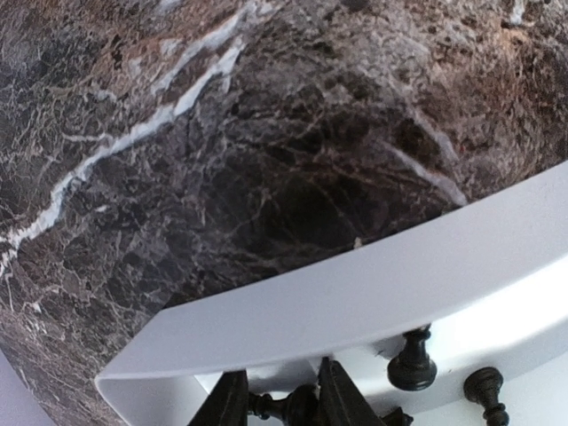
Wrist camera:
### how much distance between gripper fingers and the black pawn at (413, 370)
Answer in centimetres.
It's 4.2 cm.

